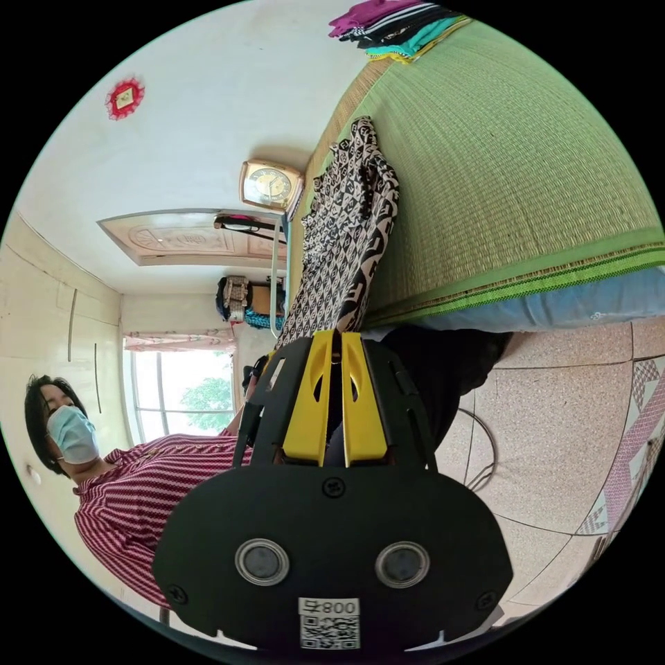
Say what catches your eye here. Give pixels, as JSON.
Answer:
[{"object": "woven mat", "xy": [499, 173]}]

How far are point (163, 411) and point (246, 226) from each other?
3354 millimetres

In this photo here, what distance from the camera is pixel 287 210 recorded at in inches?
44.19

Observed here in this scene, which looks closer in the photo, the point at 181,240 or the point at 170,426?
the point at 181,240

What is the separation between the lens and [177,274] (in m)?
2.00

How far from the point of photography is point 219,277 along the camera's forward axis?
2.30m

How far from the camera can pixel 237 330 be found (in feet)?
9.47

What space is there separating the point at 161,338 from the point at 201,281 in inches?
45.29

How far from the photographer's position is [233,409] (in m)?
2.87

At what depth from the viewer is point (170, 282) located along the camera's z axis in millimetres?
2173

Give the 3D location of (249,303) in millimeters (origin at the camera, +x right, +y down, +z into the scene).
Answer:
(-1057, -490, 2401)

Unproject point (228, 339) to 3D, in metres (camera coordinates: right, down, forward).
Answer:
(-1.572, -0.029, 2.779)

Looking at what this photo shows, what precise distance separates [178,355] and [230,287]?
64.47 inches

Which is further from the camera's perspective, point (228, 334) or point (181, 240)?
point (228, 334)

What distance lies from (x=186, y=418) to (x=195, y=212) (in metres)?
3.16

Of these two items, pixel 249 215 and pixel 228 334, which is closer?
pixel 249 215

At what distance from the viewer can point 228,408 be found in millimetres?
2902

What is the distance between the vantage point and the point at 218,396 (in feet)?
9.35
